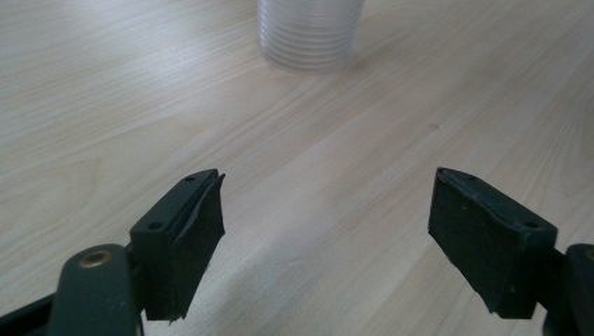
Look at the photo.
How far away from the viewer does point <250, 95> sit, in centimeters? About 19.4 centimeters.
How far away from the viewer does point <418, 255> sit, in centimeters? About 14.4 centimeters.
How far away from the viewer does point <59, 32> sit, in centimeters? About 21.2 centimeters.
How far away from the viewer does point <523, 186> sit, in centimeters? About 17.5 centimeters.
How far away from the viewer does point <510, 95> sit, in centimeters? About 22.2 centimeters.
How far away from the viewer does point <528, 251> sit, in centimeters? About 6.4 centimeters.
